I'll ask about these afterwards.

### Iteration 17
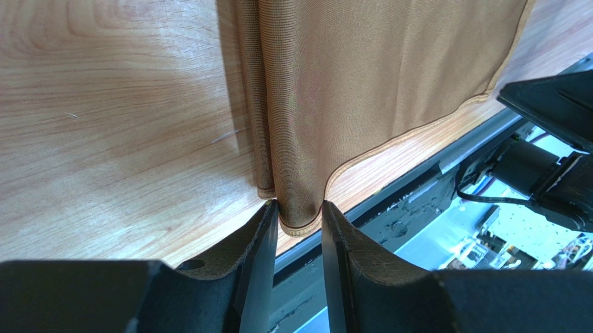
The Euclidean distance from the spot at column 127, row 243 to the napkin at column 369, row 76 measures 5.7 inches.
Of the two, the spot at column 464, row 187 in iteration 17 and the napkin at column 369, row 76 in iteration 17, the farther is the spot at column 464, row 187 in iteration 17.

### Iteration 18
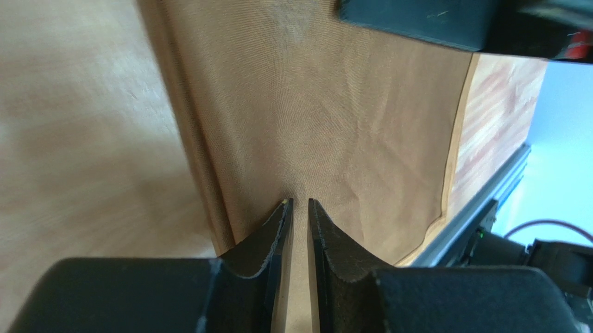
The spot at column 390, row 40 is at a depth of 6.9 inches.
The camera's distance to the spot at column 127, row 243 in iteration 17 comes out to 5.1 inches.

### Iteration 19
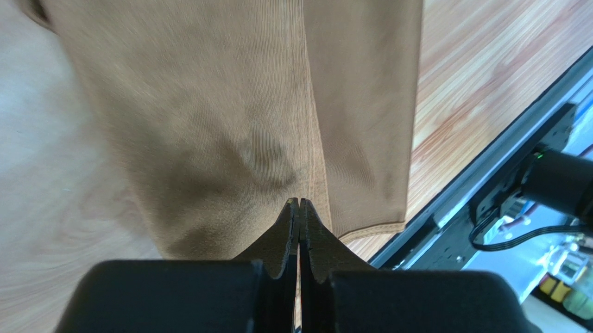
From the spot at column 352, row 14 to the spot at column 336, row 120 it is 2.1 inches.
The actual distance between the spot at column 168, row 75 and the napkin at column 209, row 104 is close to 0.8 inches.
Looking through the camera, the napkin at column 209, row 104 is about 4.9 inches away.
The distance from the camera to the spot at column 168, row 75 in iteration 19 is 4.4 inches.
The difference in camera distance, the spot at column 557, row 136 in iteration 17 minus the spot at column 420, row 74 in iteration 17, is 1.7 inches.
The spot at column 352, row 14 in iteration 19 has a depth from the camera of 5.9 inches.
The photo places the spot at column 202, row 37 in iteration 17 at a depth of 3.9 inches.
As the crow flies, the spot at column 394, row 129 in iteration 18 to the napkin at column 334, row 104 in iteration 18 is 2.7 inches.
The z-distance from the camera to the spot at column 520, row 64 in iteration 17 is 11.9 inches.
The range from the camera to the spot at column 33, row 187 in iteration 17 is 3.7 inches.
